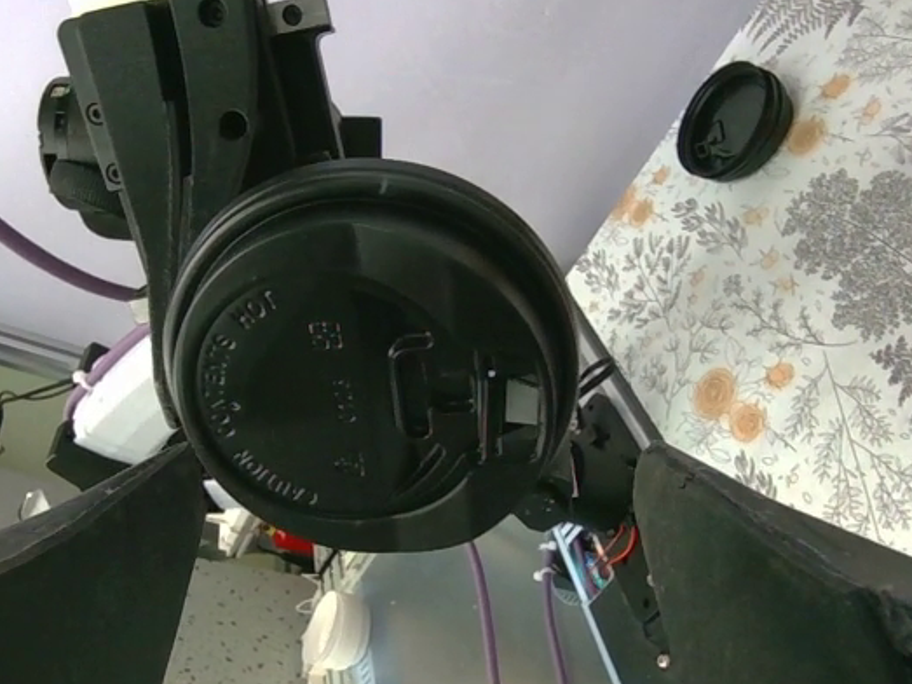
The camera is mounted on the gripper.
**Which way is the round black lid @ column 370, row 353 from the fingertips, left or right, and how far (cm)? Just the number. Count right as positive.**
-0.9

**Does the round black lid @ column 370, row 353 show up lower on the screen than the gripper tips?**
no

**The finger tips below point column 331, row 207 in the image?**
yes

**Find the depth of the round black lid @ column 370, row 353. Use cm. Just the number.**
14.7

